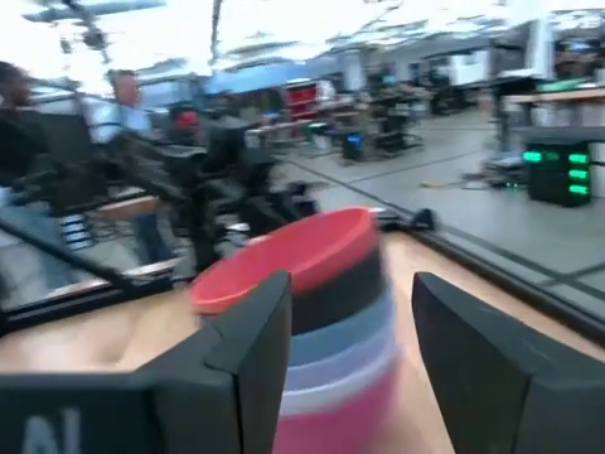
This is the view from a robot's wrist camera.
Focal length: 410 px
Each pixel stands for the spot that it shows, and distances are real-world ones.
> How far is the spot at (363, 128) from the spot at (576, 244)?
roughly 3306 mm
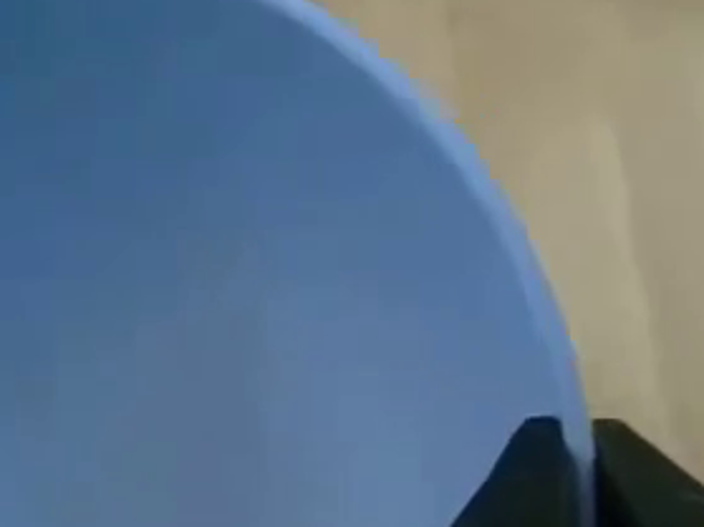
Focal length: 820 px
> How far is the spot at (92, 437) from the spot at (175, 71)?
roughly 66 mm
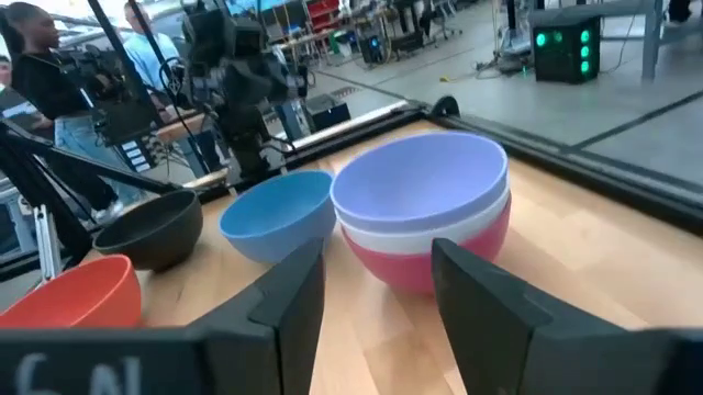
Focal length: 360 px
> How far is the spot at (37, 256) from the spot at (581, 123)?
roughly 2868 mm
